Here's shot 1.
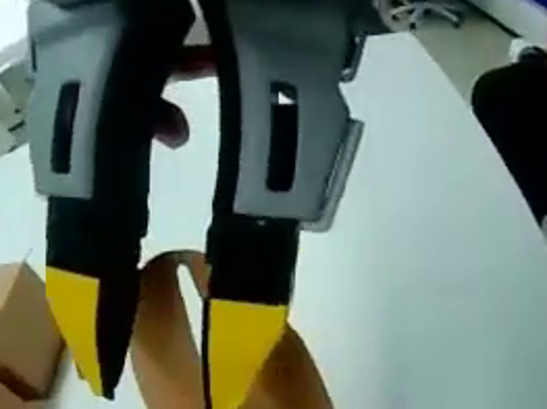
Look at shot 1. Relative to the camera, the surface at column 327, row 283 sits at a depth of 13.2 in.
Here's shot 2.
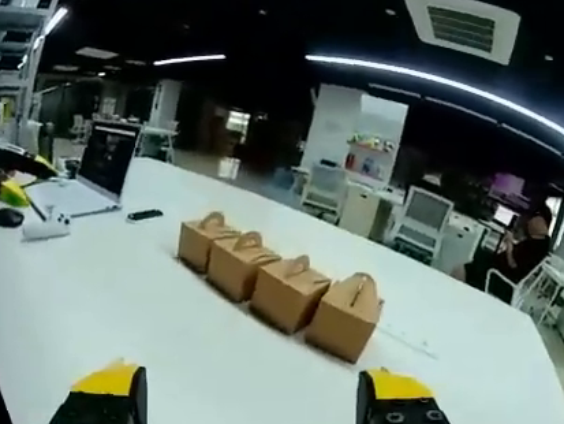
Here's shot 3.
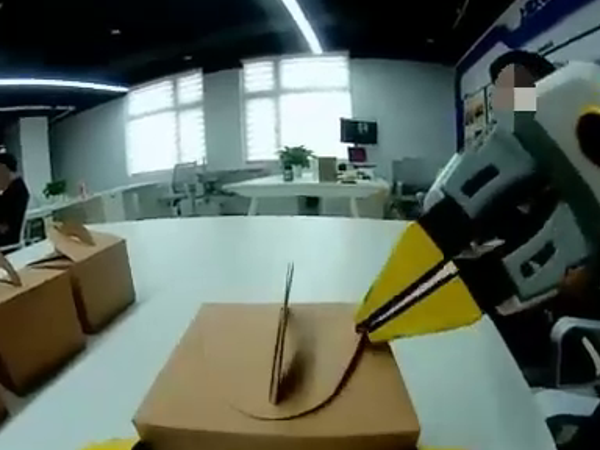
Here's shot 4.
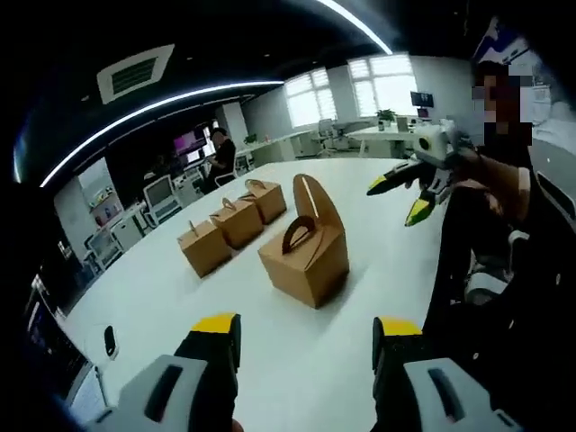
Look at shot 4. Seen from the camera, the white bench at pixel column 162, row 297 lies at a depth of 14.0 in.
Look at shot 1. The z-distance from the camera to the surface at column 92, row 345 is 4.7 in.
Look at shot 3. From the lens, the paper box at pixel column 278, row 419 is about 3.5 in away.
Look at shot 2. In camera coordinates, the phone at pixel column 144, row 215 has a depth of 30.0 in.
